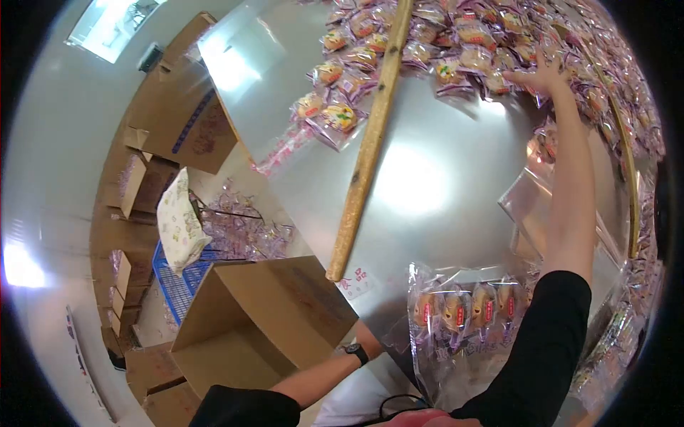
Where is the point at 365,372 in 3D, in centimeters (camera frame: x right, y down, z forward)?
(6.1, 35.7, 38.7)

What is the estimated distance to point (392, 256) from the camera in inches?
39.46

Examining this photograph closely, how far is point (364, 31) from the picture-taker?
1.267ft

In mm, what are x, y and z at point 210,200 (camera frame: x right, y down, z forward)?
(-875, -78, 1334)

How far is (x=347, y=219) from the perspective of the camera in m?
0.333

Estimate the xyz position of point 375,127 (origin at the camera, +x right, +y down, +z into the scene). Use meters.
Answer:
(0.060, -0.131, 0.320)

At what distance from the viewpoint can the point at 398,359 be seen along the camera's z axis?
0.307 metres

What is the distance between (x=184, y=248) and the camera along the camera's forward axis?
2.347 feet

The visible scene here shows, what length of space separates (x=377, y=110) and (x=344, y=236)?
0.676ft

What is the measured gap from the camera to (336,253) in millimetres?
338

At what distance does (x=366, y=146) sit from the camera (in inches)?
12.75

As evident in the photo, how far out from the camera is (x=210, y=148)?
119.0cm

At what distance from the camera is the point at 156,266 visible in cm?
103.9
